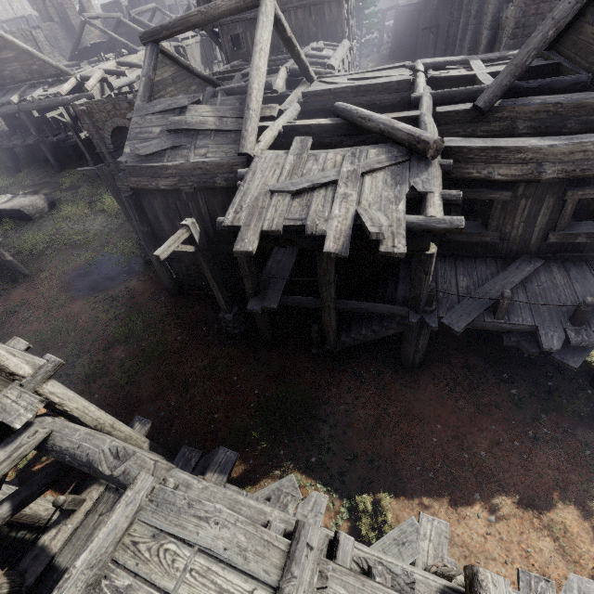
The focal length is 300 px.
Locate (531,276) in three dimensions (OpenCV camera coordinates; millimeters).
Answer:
(6115, -545, 7750)

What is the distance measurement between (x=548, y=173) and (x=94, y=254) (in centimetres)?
1895

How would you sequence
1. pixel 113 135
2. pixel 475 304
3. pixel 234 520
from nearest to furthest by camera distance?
pixel 234 520
pixel 475 304
pixel 113 135

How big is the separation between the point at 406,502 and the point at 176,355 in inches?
335

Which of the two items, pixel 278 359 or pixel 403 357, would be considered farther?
pixel 278 359

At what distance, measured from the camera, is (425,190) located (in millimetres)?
6145

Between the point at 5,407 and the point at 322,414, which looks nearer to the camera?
the point at 5,407

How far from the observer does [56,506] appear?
5.52 metres

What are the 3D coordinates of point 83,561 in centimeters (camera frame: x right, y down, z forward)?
(-235, 291, 326)

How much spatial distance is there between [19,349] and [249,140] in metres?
7.08

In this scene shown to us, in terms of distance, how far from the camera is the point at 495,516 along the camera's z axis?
6.54 meters

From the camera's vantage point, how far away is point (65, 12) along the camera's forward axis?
46531 mm

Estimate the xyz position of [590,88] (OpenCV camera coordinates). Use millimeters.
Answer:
(8268, -5865, 8359)

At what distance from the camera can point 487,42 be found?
1636 cm

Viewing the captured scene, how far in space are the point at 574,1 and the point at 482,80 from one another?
9.34 feet

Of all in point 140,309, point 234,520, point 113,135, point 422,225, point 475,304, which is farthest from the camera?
point 113,135

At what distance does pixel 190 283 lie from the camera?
12.9 metres

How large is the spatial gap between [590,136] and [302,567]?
924 centimetres

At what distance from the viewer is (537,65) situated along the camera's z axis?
1008 cm

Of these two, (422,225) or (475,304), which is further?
(475,304)

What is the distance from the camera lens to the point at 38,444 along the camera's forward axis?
4.69 meters

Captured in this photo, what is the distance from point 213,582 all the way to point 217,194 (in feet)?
29.5

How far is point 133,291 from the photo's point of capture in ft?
45.6
